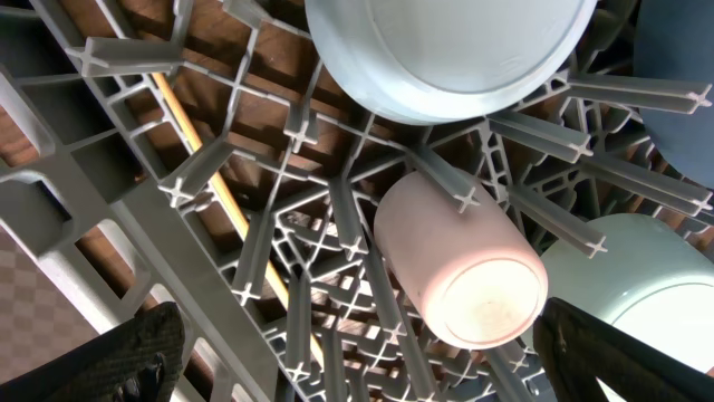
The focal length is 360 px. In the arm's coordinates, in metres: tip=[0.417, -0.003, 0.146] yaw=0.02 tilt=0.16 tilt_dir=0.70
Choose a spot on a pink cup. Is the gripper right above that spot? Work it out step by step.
Pink cup: pixel (463, 262)
Where the gripper would land: (327, 188)
Error right in the image: about 0.052 m
Error up in the image: about -0.010 m
Image right, in the arm's axes = (cos(yaw), sin(yaw)) = (cos(0.02), sin(0.02)) = (1.000, 0.020)
Image up, in the arm's axes = (-sin(yaw), cos(yaw)) = (-0.020, 1.000)
Move = error right * image right + error up * image up = 0.052 * (1.000, 0.020) + (-0.010) * (-0.020, 1.000) = (0.052, -0.009) m
Goal = tip + move = (0.417, -0.003) + (0.052, -0.009) = (0.469, -0.012) m
Length of the move = sqrt(0.052^2 + (-0.009)^2) = 0.053 m
Lined up (within 0.02 m)? 0.053 >= 0.02, so no
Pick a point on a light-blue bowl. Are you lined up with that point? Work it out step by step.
Light-blue bowl: pixel (446, 50)
Where the gripper would land: (327, 188)
Error right in the image: about 0.040 m
Error up in the image: about 0.072 m
Image right, in the arm's axes = (cos(yaw), sin(yaw)) = (cos(0.02), sin(0.02)) = (1.000, 0.020)
Image up, in the arm's axes = (-sin(yaw), cos(yaw)) = (-0.020, 1.000)
Move = error right * image right + error up * image up = 0.040 * (1.000, 0.020) + 0.072 * (-0.020, 1.000) = (0.039, 0.073) m
Goal = tip + move = (0.417, -0.003) + (0.039, 0.073) = (0.456, 0.070) m
Length of the move = sqrt(0.039^2 + 0.073^2) = 0.083 m
Lined up (within 0.02 m)? 0.083 >= 0.02, so no
